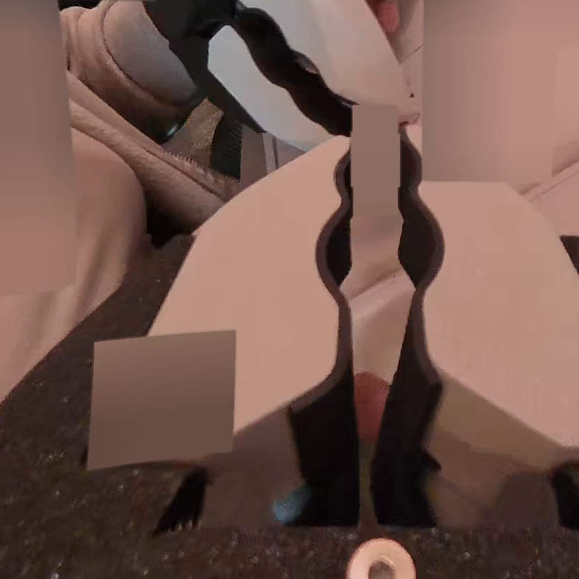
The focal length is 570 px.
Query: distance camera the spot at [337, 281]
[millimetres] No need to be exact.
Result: 107 mm
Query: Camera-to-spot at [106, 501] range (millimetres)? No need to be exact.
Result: 68 mm
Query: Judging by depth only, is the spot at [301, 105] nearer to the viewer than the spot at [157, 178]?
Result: yep
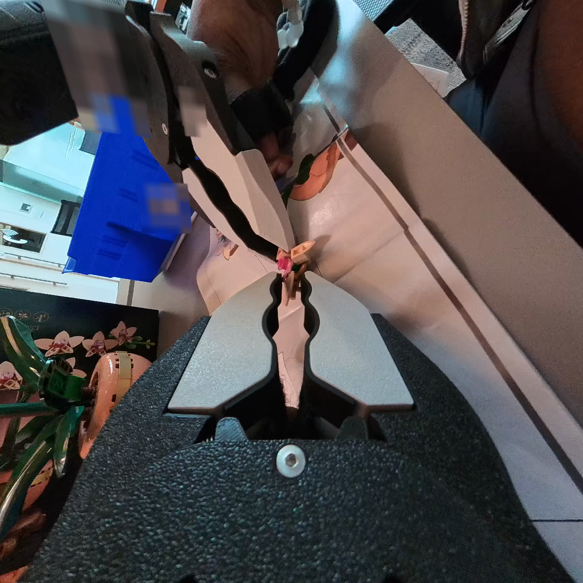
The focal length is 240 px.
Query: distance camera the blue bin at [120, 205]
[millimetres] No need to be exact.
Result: 281 mm
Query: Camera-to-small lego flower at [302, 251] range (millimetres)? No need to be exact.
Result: 137 mm
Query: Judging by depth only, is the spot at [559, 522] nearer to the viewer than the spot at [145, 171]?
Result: yep
